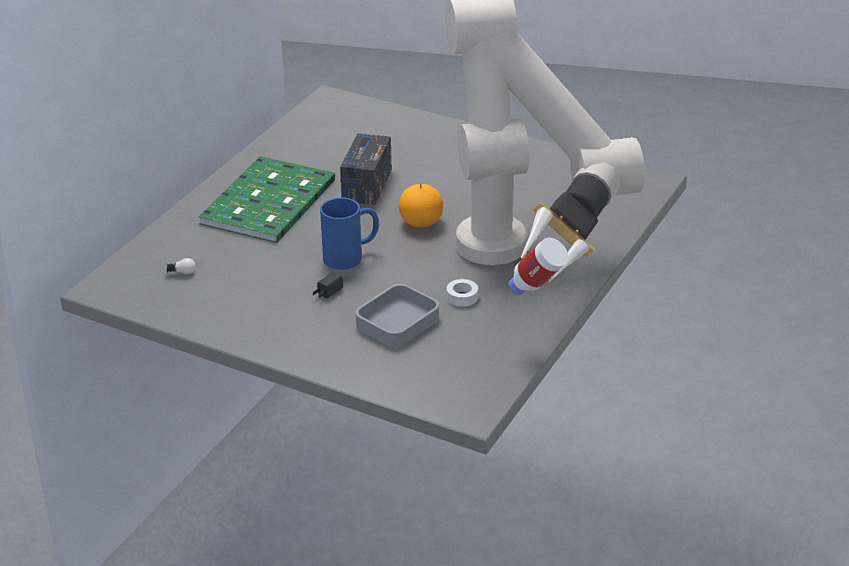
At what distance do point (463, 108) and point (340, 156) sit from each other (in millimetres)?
1760

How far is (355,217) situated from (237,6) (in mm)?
654

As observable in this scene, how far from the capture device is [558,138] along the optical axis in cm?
262.5

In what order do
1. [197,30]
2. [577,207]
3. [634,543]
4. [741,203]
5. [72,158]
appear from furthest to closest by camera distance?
1. [741,203]
2. [634,543]
3. [197,30]
4. [72,158]
5. [577,207]

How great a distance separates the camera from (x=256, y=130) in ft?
10.76

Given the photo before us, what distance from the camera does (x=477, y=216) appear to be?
2.70m

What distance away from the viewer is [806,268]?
4.03m

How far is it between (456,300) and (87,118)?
2.399ft

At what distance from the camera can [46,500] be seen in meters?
2.98

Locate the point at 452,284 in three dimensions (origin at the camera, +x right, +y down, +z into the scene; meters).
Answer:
(0.047, 0.002, 2.639)

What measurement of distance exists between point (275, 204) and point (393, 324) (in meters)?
0.41

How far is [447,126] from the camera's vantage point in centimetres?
311.6

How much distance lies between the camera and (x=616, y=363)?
12.176ft

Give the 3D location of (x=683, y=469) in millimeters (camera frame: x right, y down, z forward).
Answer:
(560, 403, 3407)

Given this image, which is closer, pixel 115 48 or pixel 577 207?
pixel 577 207

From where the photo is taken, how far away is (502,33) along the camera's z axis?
8.497 ft

